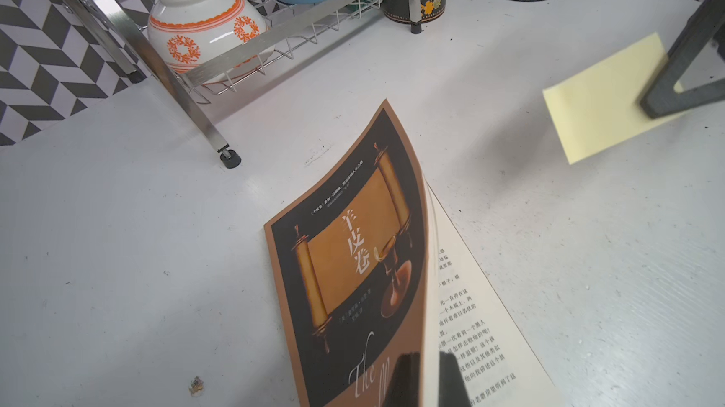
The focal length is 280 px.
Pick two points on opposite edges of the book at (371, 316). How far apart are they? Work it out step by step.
Actual size ≈ 15.2 cm
Opposite edges: (292, 363), (473, 257)
Size in pixels = sqrt((473 - 292)^2 + (363 - 257)^2) = 210 px
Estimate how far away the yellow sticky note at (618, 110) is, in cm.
17.6
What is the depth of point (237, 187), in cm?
27.9
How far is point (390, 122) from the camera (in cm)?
20.2
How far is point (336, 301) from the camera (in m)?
0.20
